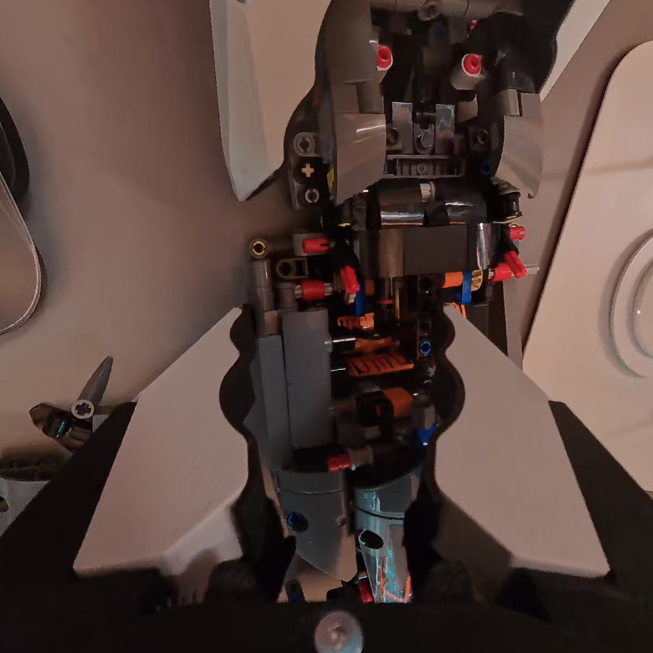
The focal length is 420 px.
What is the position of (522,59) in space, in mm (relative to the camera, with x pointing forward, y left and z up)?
(141, -65, 87)

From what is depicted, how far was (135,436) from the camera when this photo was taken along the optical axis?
0.268 feet

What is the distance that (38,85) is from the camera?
14.3cm

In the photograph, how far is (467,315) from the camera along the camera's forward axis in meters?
0.168

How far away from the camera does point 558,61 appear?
0.138 metres

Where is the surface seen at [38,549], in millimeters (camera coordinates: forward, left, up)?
(62, 42, -33)

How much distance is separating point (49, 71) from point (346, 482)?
16.7 centimetres

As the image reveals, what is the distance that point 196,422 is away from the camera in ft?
0.278

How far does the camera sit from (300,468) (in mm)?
145

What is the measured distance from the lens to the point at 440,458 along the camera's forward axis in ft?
0.247

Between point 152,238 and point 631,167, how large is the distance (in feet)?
0.740

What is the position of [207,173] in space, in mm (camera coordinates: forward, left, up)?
(160, 44, 55)

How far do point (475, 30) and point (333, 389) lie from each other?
0.423 ft

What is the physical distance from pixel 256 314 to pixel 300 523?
0.078m

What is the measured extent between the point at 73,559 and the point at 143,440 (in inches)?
0.92

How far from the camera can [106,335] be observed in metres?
0.160

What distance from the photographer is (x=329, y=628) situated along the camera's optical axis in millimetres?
49
